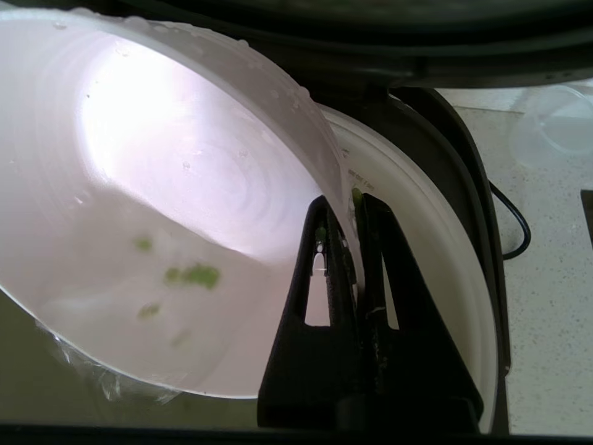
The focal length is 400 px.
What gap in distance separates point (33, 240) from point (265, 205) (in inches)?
3.00

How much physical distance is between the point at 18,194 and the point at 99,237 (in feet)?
0.10

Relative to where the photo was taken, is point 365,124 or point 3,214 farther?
point 365,124

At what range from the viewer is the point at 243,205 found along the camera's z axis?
0.496 ft

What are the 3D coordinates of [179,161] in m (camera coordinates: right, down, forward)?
(-0.042, -0.022, 0.145)

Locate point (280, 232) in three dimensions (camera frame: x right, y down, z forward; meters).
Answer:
(-0.007, 0.004, 0.154)

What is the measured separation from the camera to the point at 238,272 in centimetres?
16.1

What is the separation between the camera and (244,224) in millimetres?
155

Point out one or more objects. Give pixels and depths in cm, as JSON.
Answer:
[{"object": "pink bowl", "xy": [118, 204], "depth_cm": 15.1}]

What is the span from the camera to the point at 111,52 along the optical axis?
0.375ft

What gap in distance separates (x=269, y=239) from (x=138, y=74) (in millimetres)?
72

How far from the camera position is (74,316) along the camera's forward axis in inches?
5.37

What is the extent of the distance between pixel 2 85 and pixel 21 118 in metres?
0.01

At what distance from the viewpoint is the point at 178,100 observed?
13.0 centimetres

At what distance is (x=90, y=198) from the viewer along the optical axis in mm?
145

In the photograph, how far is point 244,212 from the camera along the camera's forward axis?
15.3cm

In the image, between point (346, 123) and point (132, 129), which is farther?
point (346, 123)

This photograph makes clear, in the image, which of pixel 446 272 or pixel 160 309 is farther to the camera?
pixel 446 272
